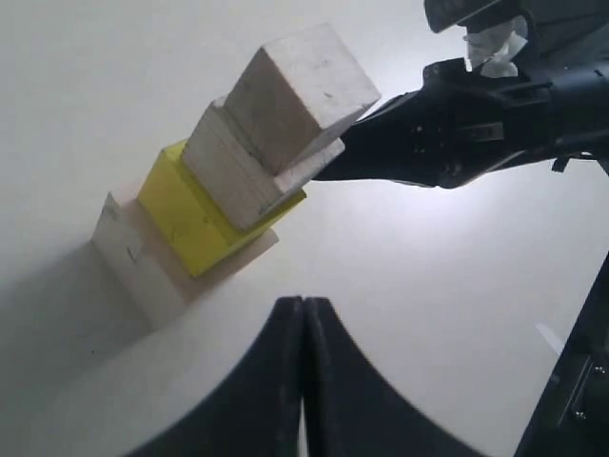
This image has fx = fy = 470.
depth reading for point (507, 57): 25.9 centimeters
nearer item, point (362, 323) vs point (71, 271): Point (71, 271)
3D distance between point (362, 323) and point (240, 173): 25.4 centimeters
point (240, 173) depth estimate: 20.5 centimeters
